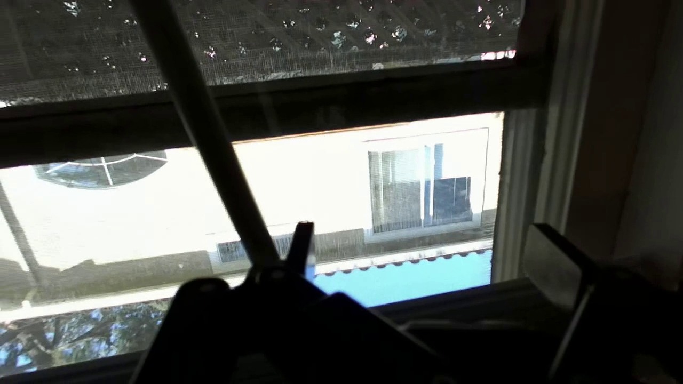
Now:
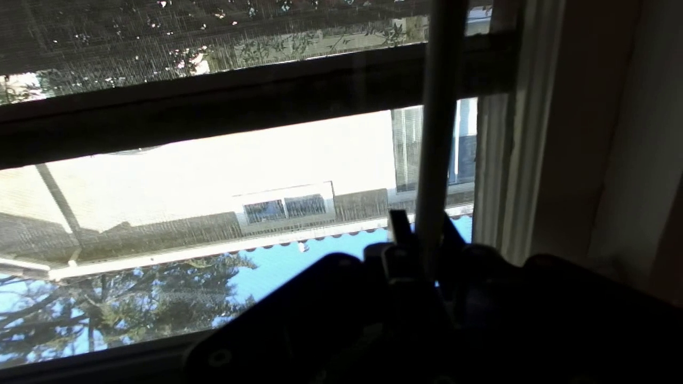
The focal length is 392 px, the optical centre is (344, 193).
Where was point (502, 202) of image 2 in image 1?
[530, 211]
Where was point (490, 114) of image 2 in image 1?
[516, 128]
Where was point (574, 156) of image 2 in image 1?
[603, 162]
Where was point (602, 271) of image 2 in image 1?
[635, 269]
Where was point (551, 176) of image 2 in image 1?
[582, 181]
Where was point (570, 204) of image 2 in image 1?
[598, 209]
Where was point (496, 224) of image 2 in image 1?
[522, 234]
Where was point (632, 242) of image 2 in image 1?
[660, 242]
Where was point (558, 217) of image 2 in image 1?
[588, 222]
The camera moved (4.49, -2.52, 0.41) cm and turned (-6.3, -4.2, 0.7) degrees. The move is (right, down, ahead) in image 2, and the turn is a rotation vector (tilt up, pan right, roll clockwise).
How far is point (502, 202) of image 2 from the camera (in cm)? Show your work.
Match in image 1: (530, 211)
Lens distortion: small
Without the rotation = (530, 211) rotated by (6.3, 4.2, -0.7) degrees = (567, 165)
Parallax in x = 567 - 502 = 65 px
Pixels from centre = 567 - 344 = 223 px
Depth = (focal length × move right - pixels from centre × move ahead) / parallax = (392 × 4.49 - 223 × 0.41) / 65 = (1760.08 - 91.43) / 65 = 1668.65 / 65 = 25.7 cm
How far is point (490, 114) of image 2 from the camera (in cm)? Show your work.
Match in image 1: (516, 128)
Lens distortion: small
Without the rotation = (516, 128) rotated by (6.3, 4.2, -0.7) degrees = (555, 77)
Parallax in x = 555 - 490 = 65 px
Pixels from centre = 555 - 344 = 211 px
Depth = (focal length × move right - pixels from centre × move ahead) / parallax = (392 × 4.49 - 211 × 0.41) / 65 = (1760.08 - 86.51) / 65 = 1673.57 / 65 = 25.7 cm
